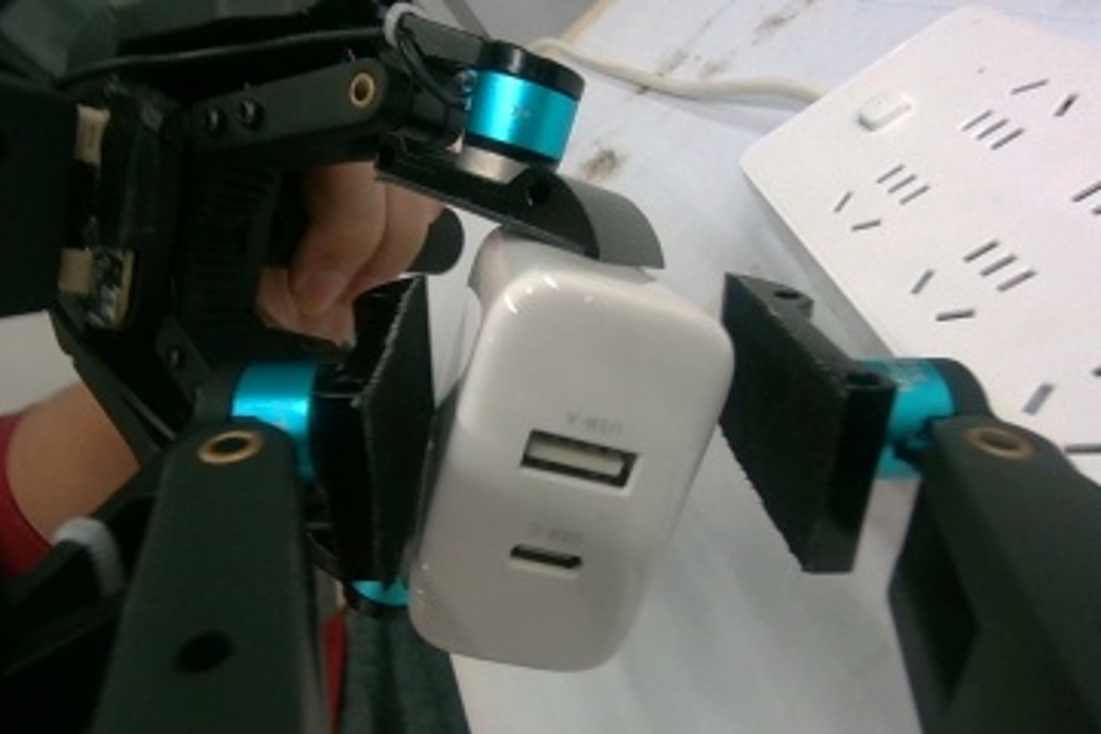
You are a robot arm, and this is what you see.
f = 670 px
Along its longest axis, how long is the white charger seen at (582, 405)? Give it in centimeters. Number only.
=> 6.6
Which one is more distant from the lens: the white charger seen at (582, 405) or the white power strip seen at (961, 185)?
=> white power strip
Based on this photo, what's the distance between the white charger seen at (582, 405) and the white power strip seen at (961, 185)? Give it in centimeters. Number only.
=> 14.8
